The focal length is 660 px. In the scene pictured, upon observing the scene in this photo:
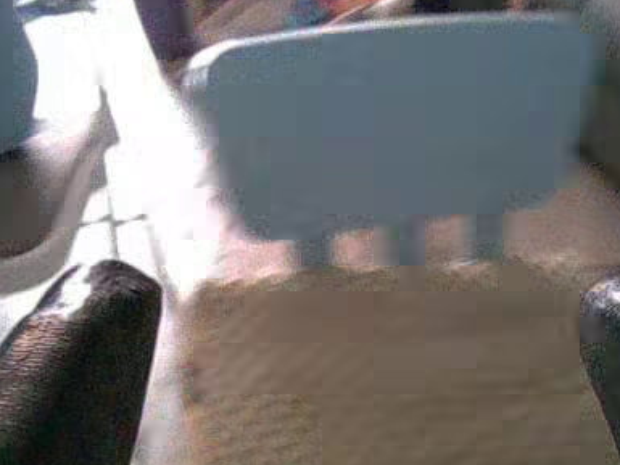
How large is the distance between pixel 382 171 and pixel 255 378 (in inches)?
8.62

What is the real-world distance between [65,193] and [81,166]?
63 millimetres

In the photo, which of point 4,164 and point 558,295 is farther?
point 4,164

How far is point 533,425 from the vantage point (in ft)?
1.681

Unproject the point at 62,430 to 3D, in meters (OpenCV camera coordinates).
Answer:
(-0.025, 0.020, 0.067)

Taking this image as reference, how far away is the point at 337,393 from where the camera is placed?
538 mm

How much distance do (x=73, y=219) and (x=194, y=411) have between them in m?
0.335

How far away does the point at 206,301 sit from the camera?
24.67 inches

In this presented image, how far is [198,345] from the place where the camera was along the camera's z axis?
59.2 cm

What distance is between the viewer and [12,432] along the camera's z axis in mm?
61

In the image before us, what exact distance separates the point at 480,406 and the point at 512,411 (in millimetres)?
26

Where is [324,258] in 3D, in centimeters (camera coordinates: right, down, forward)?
(1.5, 2.6, 64.9)

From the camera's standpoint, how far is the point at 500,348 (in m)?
0.572

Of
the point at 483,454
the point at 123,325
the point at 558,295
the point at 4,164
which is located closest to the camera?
the point at 123,325

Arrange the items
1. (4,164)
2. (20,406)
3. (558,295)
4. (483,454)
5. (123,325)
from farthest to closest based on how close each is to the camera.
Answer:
(4,164) > (558,295) > (483,454) > (123,325) > (20,406)

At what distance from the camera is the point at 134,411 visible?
0.301 feet

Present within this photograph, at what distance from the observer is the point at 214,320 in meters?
0.605

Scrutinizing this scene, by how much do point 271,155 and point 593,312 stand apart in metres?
0.495

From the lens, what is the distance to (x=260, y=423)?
51.7 centimetres

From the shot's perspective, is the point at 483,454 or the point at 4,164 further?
the point at 4,164

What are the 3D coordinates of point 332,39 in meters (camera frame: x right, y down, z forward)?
(0.019, -0.156, 0.543)

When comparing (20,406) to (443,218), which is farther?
(443,218)

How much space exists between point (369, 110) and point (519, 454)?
308 millimetres
